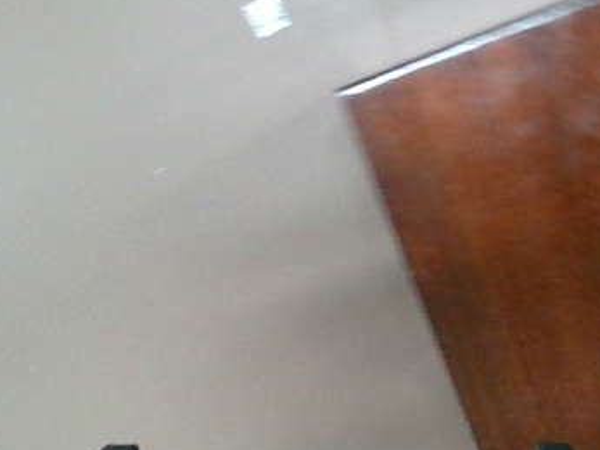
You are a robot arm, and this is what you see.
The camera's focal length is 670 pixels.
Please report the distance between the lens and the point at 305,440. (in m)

Maybe 0.662 m.

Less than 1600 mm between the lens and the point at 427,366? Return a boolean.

True

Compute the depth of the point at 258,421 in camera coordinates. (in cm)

About 66.5 cm.

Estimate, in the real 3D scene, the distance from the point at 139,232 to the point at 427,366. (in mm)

295 mm

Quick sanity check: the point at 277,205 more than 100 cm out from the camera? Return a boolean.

False

